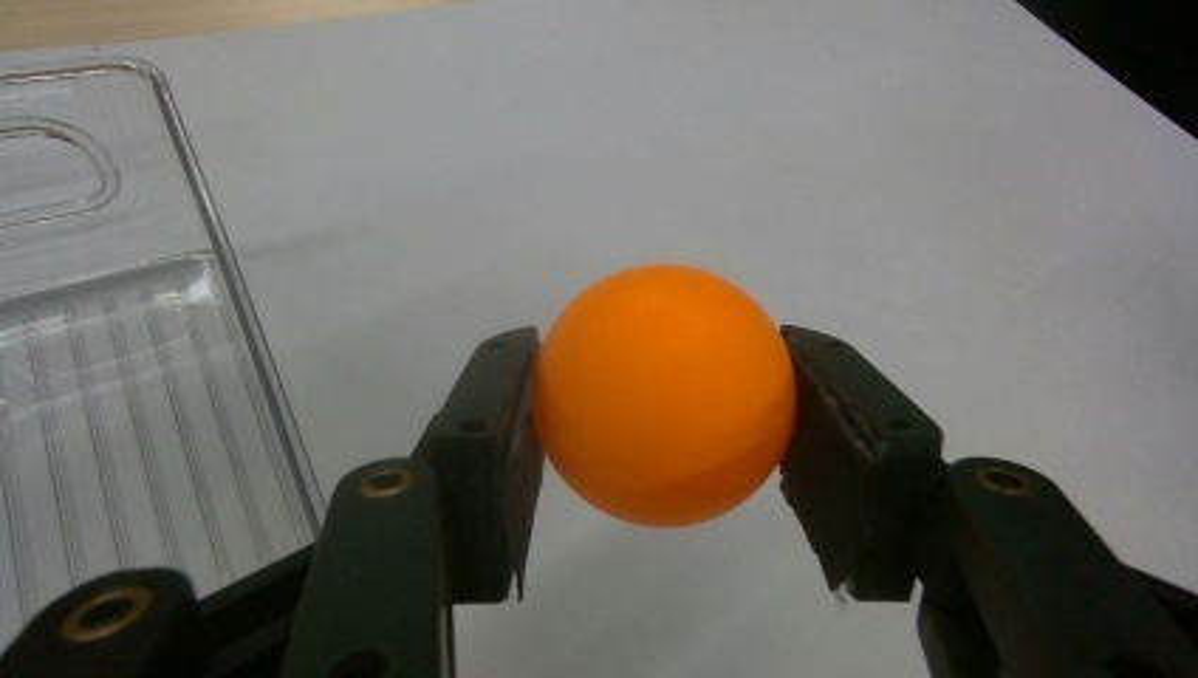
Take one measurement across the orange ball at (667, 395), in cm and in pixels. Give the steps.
Actual size ≈ 3.6 cm
Edge pixels: (538, 395), (795, 395)
Apparent size = 795 − 538 = 257 px
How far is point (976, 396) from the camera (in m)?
0.259
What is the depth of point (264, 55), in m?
0.263
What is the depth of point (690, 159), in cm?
29.5
